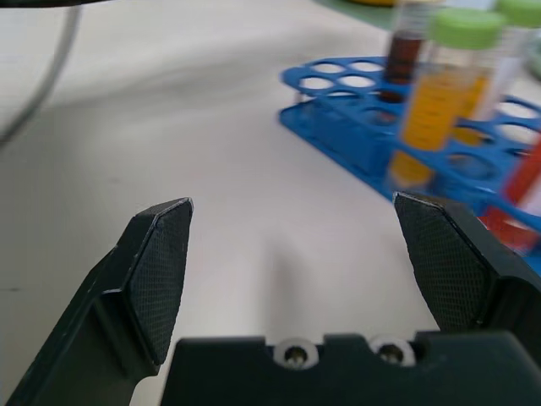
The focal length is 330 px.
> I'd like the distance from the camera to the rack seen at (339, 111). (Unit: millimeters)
244 millimeters
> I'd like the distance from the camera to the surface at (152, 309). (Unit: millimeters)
70 millimeters
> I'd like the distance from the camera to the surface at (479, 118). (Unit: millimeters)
234 millimeters
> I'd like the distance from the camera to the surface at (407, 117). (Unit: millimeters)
209 millimeters
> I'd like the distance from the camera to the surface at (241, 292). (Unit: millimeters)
177 millimeters
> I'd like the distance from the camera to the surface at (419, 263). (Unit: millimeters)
89 millimeters
